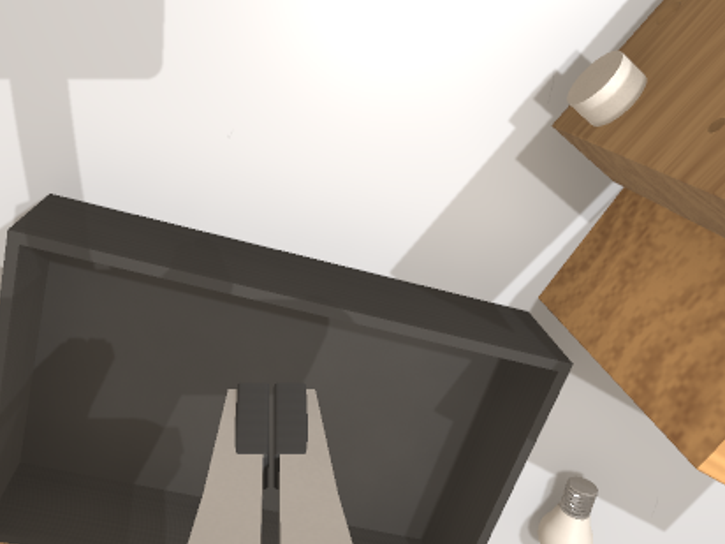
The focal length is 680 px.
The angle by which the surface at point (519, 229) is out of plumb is 90 deg.
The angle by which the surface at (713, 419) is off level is 90 deg.
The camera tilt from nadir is 22 deg.
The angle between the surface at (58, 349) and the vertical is 90 deg.
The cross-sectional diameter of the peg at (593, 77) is 0.02 m.
